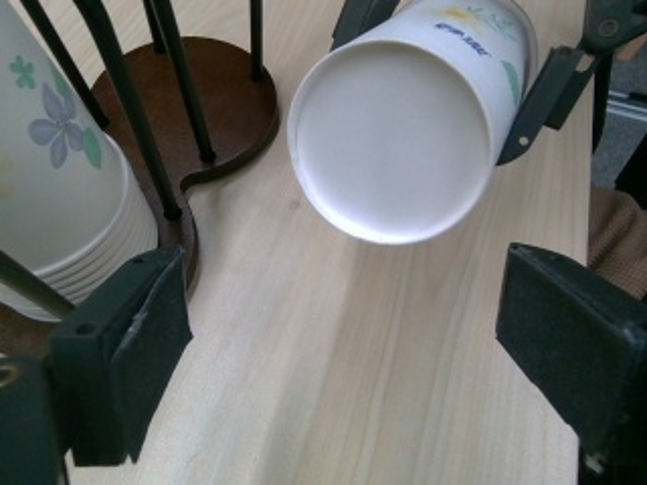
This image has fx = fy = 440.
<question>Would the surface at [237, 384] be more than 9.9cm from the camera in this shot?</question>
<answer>Yes.</answer>
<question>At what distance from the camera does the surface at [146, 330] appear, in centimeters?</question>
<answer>7.4cm.</answer>
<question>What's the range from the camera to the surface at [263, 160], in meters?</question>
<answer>0.243m.</answer>
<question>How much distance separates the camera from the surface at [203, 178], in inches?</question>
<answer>9.0in.</answer>
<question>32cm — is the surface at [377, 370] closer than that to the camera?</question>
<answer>Yes.</answer>
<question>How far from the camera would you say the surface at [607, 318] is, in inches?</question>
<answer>2.7in.</answer>
